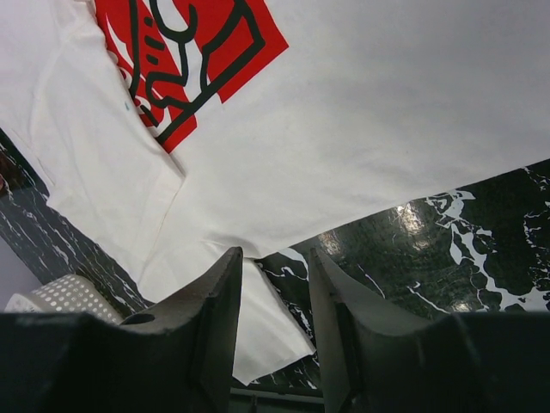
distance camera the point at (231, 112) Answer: 239 mm
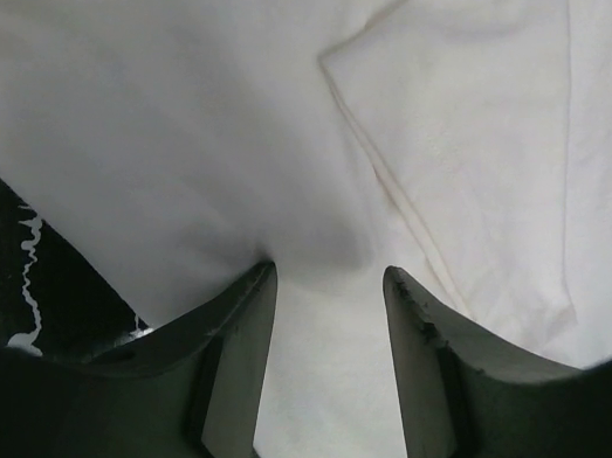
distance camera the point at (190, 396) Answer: 65 mm
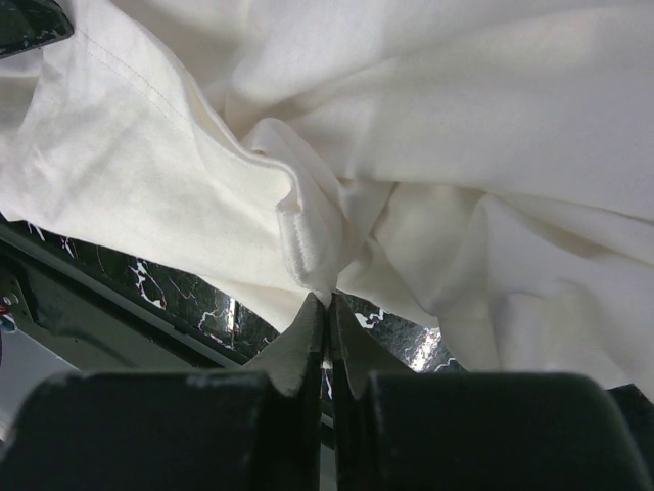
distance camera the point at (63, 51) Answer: 167 mm
